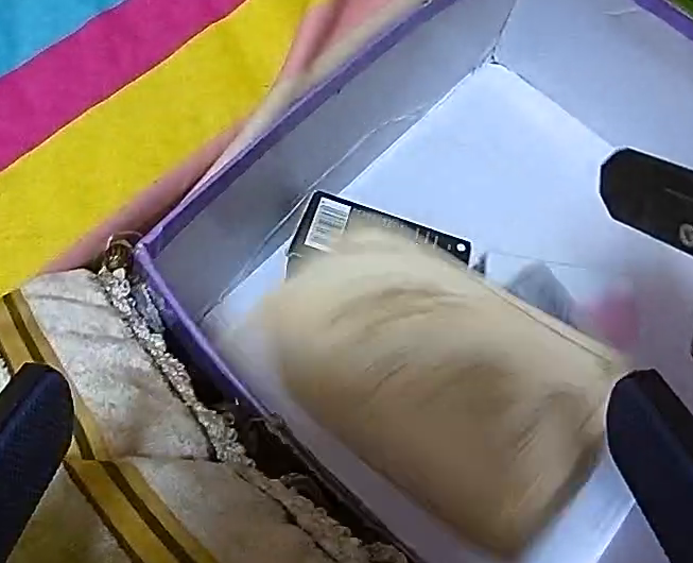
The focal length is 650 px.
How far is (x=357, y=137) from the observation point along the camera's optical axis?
318 millimetres

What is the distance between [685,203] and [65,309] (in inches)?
6.72

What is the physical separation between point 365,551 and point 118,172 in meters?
0.155

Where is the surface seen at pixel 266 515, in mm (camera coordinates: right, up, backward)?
(-18, -55, -146)

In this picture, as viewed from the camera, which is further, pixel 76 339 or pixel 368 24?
pixel 368 24

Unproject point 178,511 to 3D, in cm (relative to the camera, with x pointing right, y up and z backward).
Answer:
(-3.6, -5.1, -13.4)

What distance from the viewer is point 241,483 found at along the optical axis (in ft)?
0.502

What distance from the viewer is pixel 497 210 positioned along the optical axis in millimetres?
366

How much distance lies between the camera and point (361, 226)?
0.299m

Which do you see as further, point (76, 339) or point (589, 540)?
point (589, 540)

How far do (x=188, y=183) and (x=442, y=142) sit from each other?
192 millimetres

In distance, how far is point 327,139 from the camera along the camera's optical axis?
28.6cm

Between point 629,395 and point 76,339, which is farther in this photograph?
point 76,339

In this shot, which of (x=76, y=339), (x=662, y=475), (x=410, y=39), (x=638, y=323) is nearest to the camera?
(x=662, y=475)

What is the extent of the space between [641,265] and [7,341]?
33.8cm

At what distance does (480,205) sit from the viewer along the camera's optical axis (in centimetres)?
36.6

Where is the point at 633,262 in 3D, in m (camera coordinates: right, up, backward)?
(0.171, 0.007, -0.367)

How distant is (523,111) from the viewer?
0.399 meters

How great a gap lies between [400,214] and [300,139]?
0.108 metres

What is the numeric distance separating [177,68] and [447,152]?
18.3cm

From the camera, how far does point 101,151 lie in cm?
22.7

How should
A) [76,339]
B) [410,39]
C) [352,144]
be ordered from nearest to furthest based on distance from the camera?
[76,339] < [410,39] < [352,144]

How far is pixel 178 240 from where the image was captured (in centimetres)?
22.7
